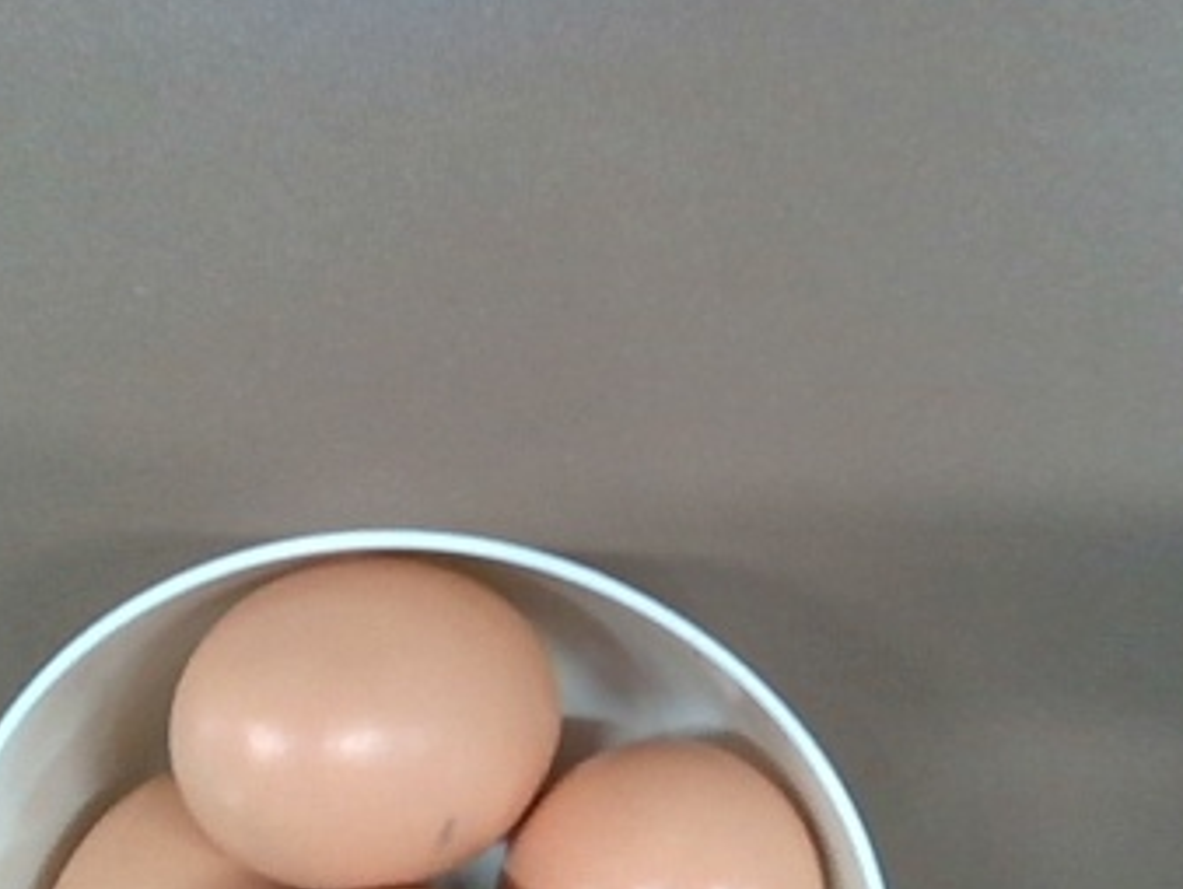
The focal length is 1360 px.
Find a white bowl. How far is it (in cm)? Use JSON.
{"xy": [642, 673], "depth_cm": 17.5}
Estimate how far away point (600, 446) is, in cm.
19.4
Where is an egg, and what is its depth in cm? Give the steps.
Position in the image: (362, 726)
Edges: (169, 724), (558, 724)
Size in pixels = 558 - 169 = 389 px
Real size ~ 4.6 cm
Distance = focal length * real size / size in pixels = 1360 * 4.6 / 389 = 16.1 cm
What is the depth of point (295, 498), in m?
0.20
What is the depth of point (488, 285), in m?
0.19
